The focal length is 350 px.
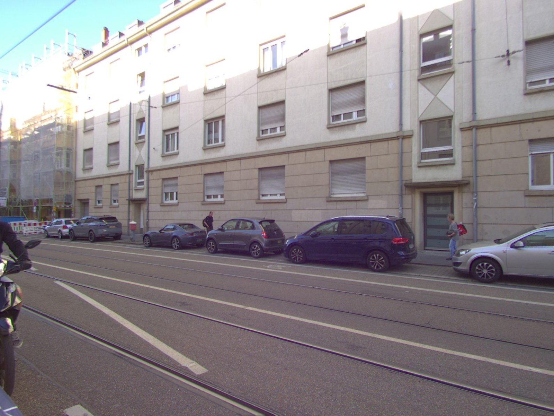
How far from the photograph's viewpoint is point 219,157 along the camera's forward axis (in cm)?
1987

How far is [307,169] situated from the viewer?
16.5 metres

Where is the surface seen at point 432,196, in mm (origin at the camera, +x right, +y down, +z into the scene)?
(6054, -453, 13855)

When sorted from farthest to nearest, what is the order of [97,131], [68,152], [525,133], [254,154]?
[68,152] > [97,131] > [254,154] > [525,133]

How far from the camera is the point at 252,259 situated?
1347 cm

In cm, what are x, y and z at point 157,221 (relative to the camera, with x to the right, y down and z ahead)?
(-816, 88, 2305)

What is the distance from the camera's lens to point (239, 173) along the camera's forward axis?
18870 millimetres

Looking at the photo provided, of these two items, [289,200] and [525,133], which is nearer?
[525,133]

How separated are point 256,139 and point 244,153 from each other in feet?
3.49

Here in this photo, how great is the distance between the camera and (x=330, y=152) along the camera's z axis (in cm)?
1576

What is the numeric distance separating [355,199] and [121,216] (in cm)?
1856

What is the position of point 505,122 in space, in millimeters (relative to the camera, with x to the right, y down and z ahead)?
(7649, -2773, 12078)

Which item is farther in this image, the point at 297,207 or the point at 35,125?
the point at 35,125

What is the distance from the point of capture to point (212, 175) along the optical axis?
20.4 metres

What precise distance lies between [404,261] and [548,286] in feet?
10.4

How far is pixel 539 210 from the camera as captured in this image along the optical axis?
1160 cm

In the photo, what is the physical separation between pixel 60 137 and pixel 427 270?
32156 millimetres

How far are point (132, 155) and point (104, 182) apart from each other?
425cm

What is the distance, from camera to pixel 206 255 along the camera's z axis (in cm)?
1481

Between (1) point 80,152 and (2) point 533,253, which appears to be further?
(1) point 80,152

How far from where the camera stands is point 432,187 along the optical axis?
1339 cm

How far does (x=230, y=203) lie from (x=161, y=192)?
6.42 metres

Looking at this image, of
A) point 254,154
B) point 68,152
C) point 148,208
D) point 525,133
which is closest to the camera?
point 525,133
